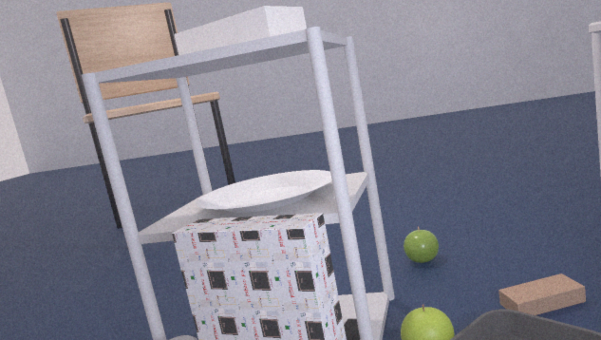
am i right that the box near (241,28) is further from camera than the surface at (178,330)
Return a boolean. False
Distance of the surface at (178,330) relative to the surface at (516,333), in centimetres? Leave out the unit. 63.8
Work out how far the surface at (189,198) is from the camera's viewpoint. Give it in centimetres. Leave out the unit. 236.3
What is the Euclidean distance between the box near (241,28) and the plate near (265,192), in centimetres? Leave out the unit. 30.0
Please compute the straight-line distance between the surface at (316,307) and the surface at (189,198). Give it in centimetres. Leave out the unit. 190.6
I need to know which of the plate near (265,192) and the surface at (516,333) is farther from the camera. plate near (265,192)
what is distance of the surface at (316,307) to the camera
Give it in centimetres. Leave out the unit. 53.6
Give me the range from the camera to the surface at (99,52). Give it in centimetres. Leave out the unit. 195.2
